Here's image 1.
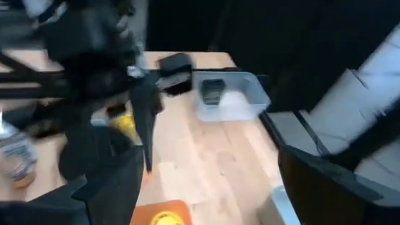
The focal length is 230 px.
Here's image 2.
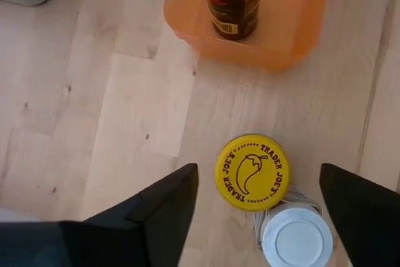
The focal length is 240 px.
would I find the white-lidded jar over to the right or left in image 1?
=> Left
